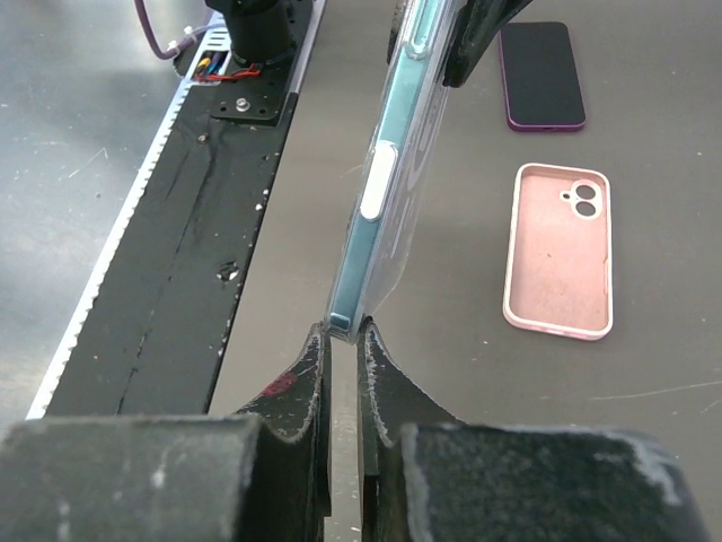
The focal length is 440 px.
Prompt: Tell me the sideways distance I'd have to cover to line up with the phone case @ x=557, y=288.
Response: right by 0.154 metres

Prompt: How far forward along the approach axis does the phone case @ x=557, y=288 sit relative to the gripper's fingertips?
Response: 0.127 metres

